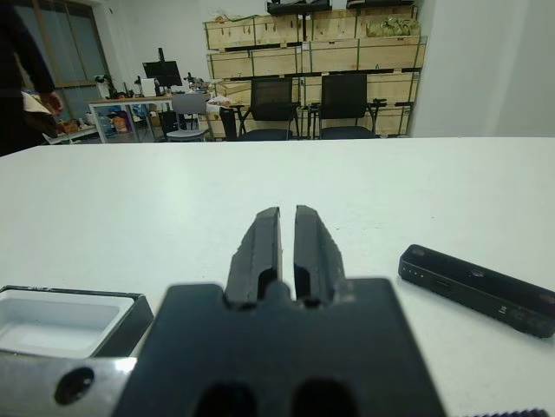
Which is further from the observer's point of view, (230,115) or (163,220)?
(230,115)

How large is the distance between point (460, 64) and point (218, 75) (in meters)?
2.287

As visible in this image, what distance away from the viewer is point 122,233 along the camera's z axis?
0.269 meters

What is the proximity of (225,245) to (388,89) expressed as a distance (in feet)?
8.451

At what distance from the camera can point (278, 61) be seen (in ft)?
8.350

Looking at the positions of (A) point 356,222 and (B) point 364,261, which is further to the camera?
(A) point 356,222

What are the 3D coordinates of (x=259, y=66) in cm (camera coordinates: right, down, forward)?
(-27.3, -160.1, 263.1)

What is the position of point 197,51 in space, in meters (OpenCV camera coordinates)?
(-1.131, -2.172, 3.253)

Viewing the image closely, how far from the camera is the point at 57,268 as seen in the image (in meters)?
0.220

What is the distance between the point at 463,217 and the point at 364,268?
0.140 m

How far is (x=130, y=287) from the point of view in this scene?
19.6 centimetres

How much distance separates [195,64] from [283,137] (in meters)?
2.097

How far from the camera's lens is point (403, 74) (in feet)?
7.270

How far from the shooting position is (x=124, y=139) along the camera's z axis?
4029 mm

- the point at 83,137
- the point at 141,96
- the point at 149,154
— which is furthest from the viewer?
the point at 83,137

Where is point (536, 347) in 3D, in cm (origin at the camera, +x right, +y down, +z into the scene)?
(13.7, 6.8, 13.6)

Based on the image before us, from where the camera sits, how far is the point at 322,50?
7.584ft

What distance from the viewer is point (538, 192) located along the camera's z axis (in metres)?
0.304

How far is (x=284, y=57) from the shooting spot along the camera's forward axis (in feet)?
8.242

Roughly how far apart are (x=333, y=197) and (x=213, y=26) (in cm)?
311.4

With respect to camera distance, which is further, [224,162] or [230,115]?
[230,115]

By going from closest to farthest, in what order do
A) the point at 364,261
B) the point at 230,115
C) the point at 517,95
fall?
the point at 364,261, the point at 517,95, the point at 230,115

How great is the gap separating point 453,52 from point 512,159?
1.935m
